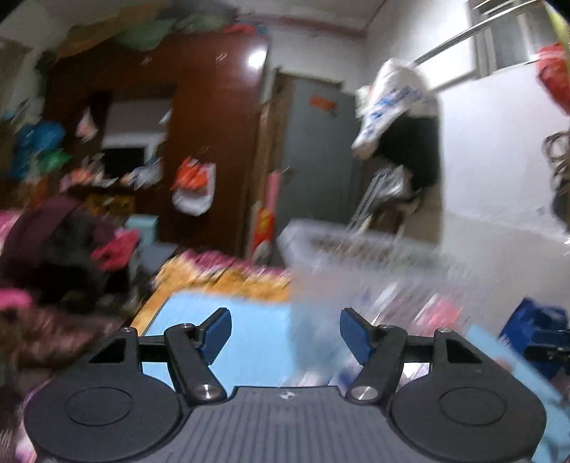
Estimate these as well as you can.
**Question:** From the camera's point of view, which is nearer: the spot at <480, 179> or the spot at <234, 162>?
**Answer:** spot at <480, 179>

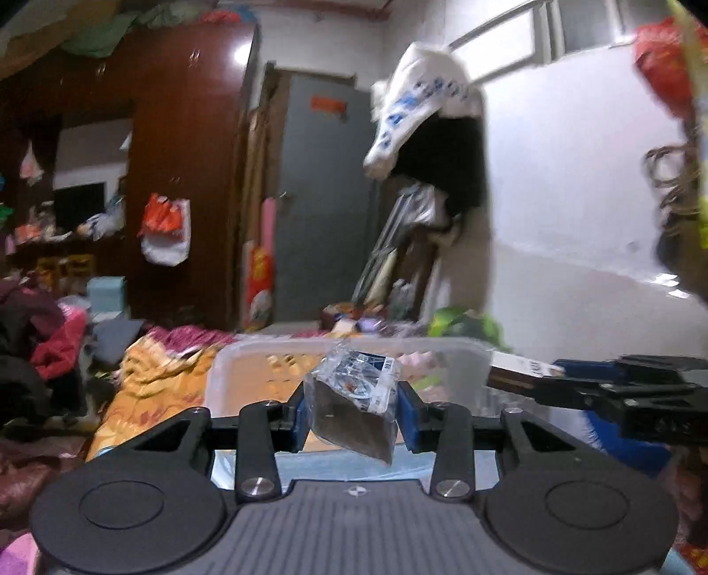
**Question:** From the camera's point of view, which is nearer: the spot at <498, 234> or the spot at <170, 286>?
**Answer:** spot at <498, 234>

